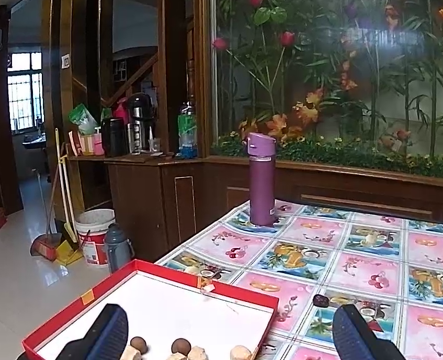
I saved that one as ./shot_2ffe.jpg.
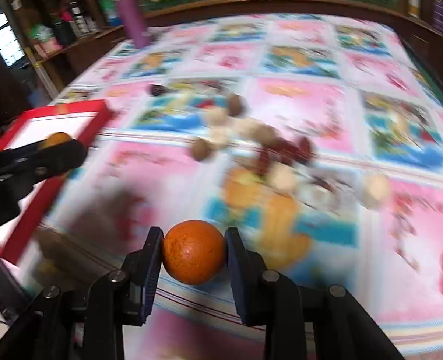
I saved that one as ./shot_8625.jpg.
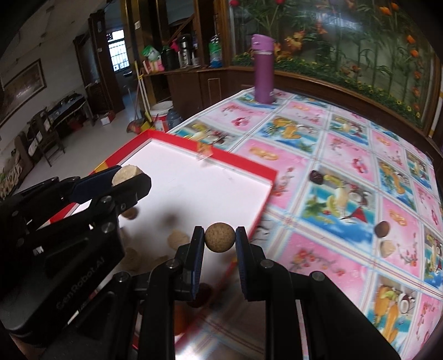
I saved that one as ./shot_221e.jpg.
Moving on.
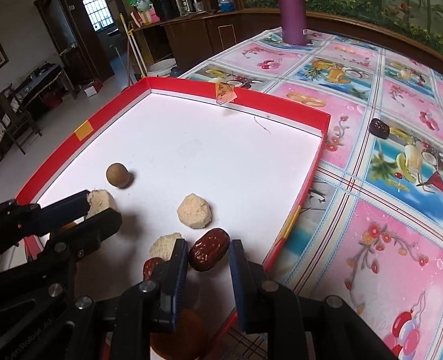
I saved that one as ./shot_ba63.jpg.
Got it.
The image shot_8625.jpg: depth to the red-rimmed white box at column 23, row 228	0.17 m
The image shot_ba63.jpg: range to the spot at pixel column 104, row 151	0.23 m
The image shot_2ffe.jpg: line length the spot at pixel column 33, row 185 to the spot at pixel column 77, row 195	2.33 m
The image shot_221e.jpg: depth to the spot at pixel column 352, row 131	0.35 m
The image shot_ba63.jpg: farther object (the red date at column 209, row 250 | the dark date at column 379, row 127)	the dark date
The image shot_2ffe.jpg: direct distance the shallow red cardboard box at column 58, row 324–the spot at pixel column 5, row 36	3.89 m
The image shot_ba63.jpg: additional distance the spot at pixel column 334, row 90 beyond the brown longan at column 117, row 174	0.09 m
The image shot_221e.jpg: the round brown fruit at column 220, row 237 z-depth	0.11 m
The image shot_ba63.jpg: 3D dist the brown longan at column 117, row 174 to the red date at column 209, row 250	0.11 m
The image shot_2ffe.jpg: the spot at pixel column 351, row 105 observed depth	1.45 m
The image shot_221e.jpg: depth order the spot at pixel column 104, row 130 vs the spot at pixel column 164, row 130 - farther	the spot at pixel column 104, row 130
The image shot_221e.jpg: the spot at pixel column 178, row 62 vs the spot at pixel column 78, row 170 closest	the spot at pixel column 178, row 62
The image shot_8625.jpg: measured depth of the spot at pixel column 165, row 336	0.12 m
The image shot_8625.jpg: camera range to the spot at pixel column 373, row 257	0.13 m
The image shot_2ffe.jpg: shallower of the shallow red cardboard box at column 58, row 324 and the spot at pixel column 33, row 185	the shallow red cardboard box at column 58, row 324
